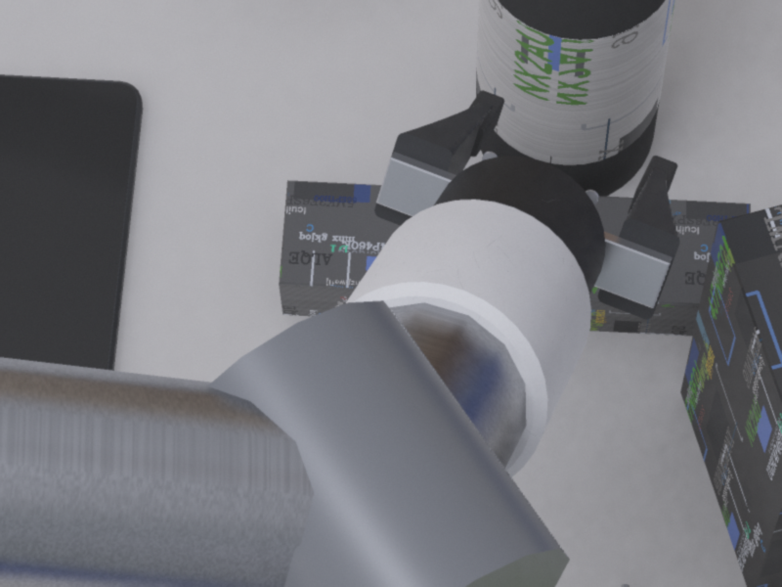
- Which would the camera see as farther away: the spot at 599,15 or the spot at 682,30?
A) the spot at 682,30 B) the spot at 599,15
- A) the spot at 682,30
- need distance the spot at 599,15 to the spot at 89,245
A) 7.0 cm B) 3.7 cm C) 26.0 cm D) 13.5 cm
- C) 26.0 cm
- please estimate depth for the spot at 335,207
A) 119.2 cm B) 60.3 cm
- A) 119.2 cm
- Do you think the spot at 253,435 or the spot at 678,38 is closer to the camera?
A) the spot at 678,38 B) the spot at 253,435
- B) the spot at 253,435
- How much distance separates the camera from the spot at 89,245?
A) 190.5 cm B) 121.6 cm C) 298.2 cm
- B) 121.6 cm
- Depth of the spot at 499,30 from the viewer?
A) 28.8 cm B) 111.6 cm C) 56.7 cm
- B) 111.6 cm
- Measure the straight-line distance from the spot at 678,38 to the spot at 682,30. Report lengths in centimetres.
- 0.4 cm
